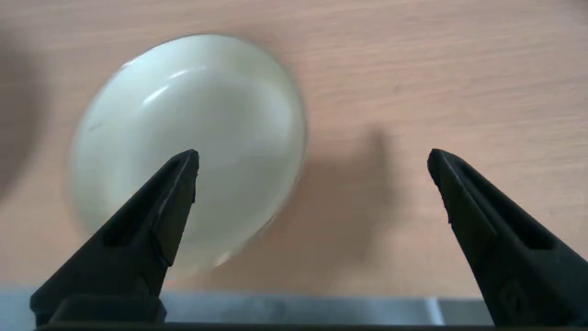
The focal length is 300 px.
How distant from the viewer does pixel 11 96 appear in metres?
0.280

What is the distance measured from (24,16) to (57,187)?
25.0 cm

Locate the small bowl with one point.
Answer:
[184,147]

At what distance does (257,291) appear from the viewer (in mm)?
171

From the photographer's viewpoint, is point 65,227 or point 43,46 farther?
point 43,46

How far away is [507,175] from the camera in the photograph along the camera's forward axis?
0.582ft

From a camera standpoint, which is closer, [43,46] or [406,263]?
[406,263]

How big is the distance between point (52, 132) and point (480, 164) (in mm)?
327

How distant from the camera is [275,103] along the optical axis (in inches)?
8.90

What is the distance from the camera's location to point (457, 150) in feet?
0.620

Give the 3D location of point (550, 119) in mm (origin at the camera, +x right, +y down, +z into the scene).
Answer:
(162, -29, 188)

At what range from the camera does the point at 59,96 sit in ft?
0.884

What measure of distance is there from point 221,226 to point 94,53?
22.9cm

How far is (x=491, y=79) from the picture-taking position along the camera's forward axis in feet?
0.677

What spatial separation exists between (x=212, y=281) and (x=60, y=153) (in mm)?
174

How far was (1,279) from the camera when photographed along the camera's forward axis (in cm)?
20.0

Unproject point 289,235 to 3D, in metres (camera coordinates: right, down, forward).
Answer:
(-0.002, 0.043, 0.182)
